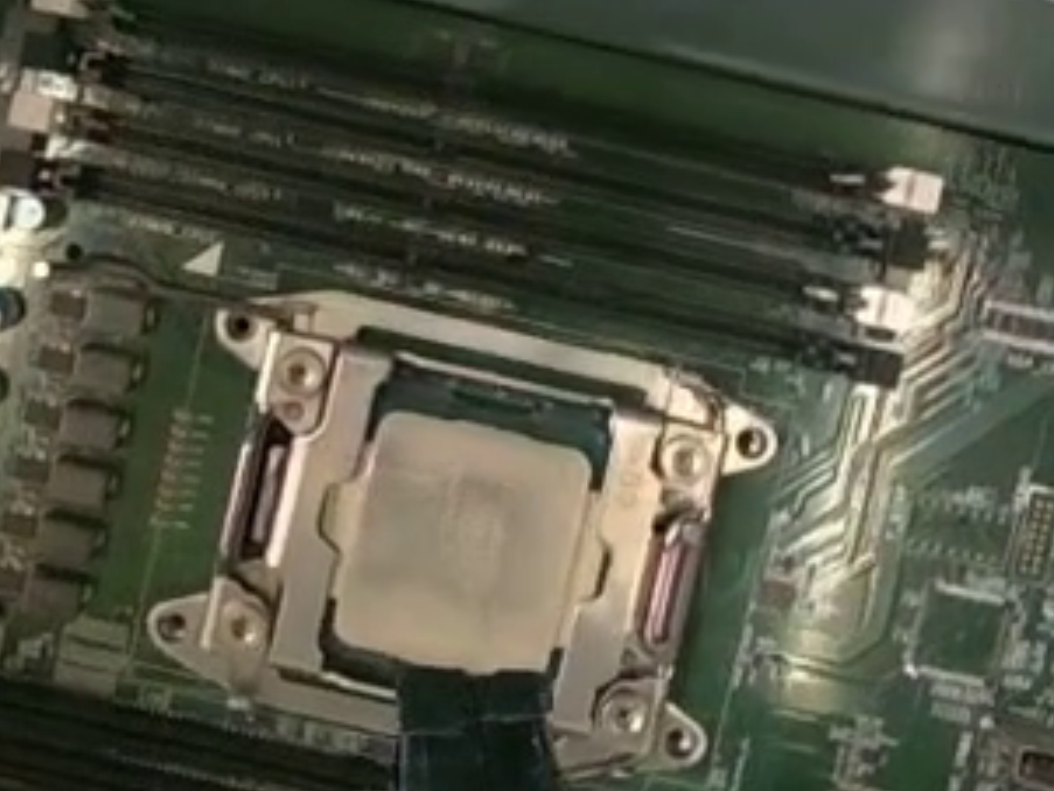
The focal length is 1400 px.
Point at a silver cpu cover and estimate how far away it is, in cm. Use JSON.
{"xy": [474, 498], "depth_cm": 24.2}
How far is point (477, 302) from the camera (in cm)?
24.9
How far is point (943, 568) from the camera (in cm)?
25.0
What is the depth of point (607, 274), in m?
0.248
